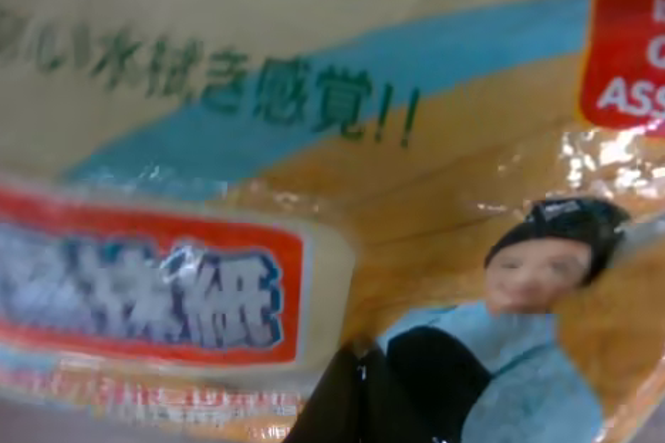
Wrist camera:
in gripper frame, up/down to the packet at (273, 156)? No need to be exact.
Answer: Should be 0.04 metres up.
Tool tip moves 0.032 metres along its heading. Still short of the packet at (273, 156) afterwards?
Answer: no
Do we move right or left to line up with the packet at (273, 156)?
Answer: Left, that's it.
